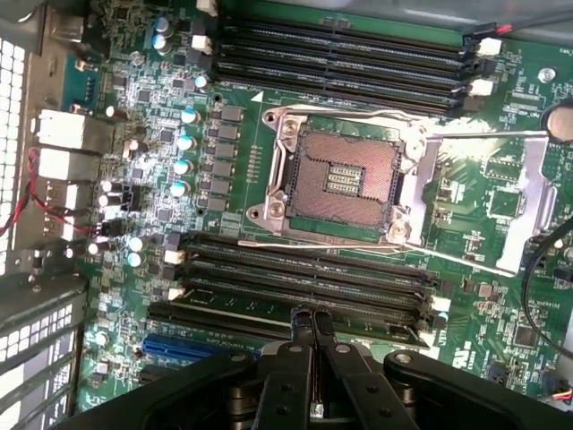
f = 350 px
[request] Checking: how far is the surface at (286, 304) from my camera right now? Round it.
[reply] 21 centimetres
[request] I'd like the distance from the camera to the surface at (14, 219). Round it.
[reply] 18 centimetres
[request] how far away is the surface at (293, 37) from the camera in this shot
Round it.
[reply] 19 centimetres
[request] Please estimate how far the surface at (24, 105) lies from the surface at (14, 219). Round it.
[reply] 6 centimetres
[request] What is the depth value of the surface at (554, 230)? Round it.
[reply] 18 centimetres
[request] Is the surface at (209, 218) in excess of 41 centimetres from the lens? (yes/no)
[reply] No
